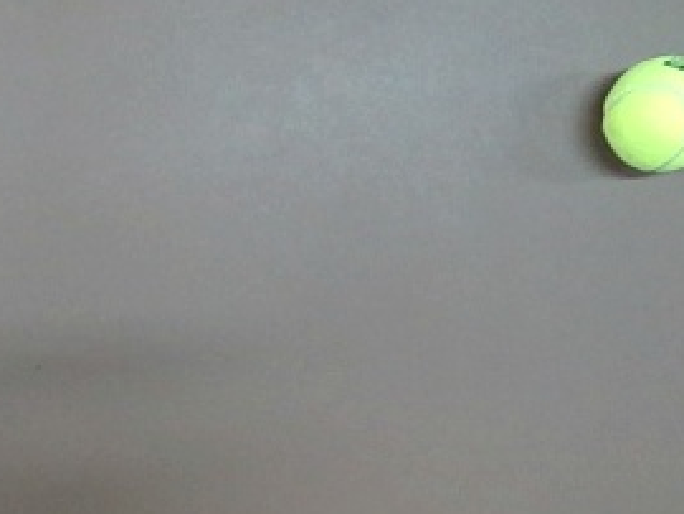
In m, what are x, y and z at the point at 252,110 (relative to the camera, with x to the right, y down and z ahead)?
(-0.057, -0.091, 0.622)

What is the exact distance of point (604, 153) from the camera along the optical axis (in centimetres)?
65.4

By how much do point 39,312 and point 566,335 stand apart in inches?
13.43

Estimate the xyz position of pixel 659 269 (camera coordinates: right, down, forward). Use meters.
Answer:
(0.200, 0.010, 0.665)

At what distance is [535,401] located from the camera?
0.662 m

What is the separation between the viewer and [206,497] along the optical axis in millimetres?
638

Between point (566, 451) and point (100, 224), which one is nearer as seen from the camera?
point (100, 224)

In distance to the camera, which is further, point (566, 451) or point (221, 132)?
point (566, 451)

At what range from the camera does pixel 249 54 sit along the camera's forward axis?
61.9cm

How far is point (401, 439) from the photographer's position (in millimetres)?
652

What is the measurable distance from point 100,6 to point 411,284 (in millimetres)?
261

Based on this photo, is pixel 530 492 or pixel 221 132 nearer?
pixel 221 132

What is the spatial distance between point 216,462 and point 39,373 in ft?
0.429

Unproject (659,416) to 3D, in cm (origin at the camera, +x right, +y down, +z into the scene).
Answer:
(20.7, 10.6, 67.4)

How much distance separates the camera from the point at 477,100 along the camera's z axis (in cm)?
64.0

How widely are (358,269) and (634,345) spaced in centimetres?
18.7

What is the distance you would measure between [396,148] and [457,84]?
0.053m

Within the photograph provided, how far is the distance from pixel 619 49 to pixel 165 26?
0.279 meters

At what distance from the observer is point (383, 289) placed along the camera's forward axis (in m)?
0.642

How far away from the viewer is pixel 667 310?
0.668 m

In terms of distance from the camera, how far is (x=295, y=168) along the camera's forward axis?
62.8cm
